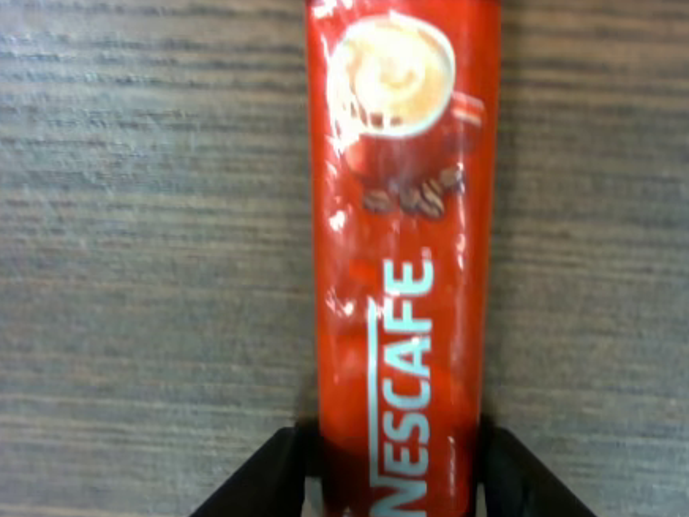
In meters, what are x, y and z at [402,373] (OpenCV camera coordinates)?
(0.009, 0.018, 0.079)

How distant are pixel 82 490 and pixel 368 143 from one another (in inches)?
3.63

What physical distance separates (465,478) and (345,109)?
6.2 cm

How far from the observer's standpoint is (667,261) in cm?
8.3

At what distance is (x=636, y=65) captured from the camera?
0.078 metres

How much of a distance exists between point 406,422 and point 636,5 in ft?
0.247

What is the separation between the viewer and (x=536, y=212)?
0.085 meters

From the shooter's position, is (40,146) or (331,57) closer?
(331,57)

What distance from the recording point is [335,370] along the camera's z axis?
3.21 inches

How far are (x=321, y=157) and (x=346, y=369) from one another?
0.107 feet

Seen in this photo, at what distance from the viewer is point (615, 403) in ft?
0.293

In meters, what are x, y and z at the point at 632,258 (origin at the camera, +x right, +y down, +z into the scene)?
(0.050, 0.000, 0.084)

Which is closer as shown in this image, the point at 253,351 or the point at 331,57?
the point at 331,57

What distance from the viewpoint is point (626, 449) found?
0.091 m

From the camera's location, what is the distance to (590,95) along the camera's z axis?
0.262 feet

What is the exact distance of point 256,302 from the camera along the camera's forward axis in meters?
0.095

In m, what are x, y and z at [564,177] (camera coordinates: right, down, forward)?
(0.037, -0.014, 0.083)

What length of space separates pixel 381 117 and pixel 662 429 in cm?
7.7

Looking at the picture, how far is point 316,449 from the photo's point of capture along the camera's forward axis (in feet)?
0.328

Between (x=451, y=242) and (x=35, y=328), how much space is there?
80 mm
